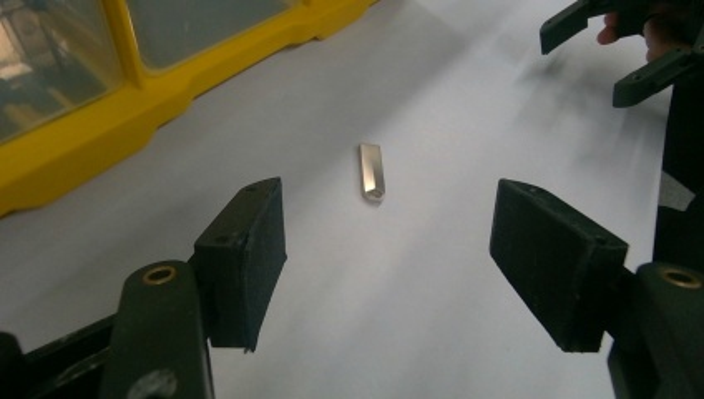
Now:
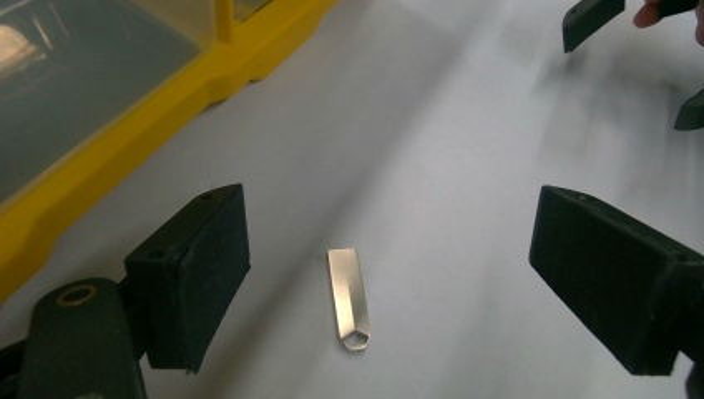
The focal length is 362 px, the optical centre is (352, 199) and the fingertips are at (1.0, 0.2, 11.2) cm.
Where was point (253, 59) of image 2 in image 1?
[323, 19]
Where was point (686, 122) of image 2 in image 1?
[621, 98]
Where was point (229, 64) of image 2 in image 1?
[308, 17]
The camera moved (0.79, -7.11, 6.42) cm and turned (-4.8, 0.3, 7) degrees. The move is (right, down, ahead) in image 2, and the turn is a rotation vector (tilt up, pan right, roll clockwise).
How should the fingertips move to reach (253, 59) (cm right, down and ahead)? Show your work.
Same point in image 1: (323, 19)
Lens distortion: small
With the camera's turn undone = (323, 19) rotated by (4.8, -0.3, -7) degrees = (295, -15)
Parallax in y = -15 - 59 = -74 px
Pixels from centre = -15 - 199 = -214 px
Depth = (focal length · move down - pixels from centre · move ahead) / parallax = (362 · (-7.11) - (-214) · 6.42) / (-74) = (-2573.82 - (-1373.88)) / (-74) = -1199.94 / (-74) = 16.2 cm
Right of the camera = (x - centre x) · depth / focal length = (253 - 352) · 16.2 / 362 = -4.4 cm
Down from the camera = (y - centre y) · depth / focal length = (59 - 199) · 16.2 / 362 = -6.3 cm
From the fingertips = (right, down, depth) - fingertips = (-4.4, -6.3, 16.2) - (1.0, 0.2, 11.2) = (-5.4, -6.5, 5.0) cm
If I closed now, would that point be between the fingertips? no
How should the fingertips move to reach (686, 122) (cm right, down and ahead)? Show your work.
Same point in image 1: (621, 98)
Lens distortion: small
With the camera's turn undone = (621, 98) rotated by (4.8, -0.3, -7) degrees = (610, 32)
Parallax in y = 32 - 122 = -90 px
Pixels from centre = 32 - 199 = -167 px
Depth = (focal length · move down - pixels from centre · move ahead) / parallax = (362 · (-7.11) - (-167) · 6.42) / (-90) = (-2573.82 - (-1072.14)) / (-90) = -1501.68 / (-90) = 16.7 cm
Right of the camera ≈ 15.6 cm
Down from the camera ≈ -3.6 cm
From the fingertips = (right, down, depth) - fingertips = (15.6, -3.6, 16.7) - (1.0, 0.2, 11.2) = (14.6, -3.8, 5.5) cm
If I closed now, would that point be between the fingertips? no
